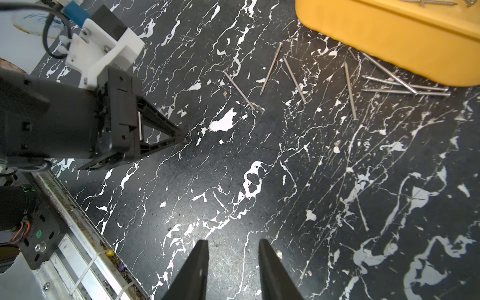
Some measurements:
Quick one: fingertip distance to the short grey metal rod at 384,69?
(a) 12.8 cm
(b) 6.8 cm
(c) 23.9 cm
(c) 23.9 cm

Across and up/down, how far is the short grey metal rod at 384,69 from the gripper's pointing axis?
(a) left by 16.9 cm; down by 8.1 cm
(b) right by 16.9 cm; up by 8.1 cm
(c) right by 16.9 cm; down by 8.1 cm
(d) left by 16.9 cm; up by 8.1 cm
(b) right by 16.9 cm; up by 8.1 cm

